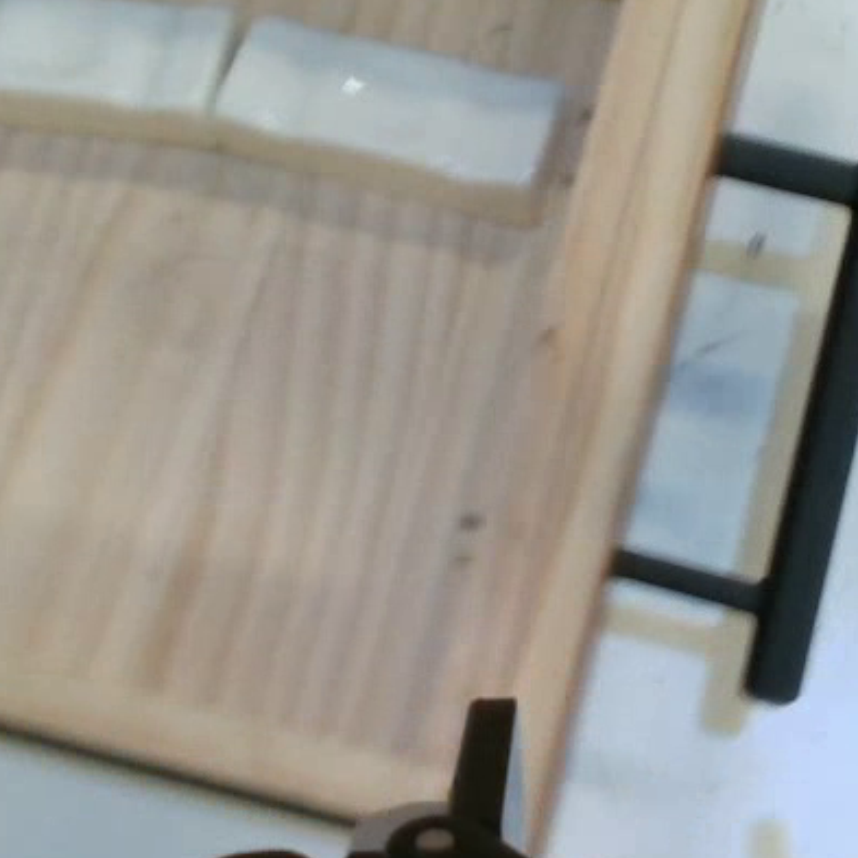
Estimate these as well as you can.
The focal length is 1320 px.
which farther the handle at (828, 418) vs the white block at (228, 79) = white block
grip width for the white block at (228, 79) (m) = 0.046
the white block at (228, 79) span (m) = 0.105
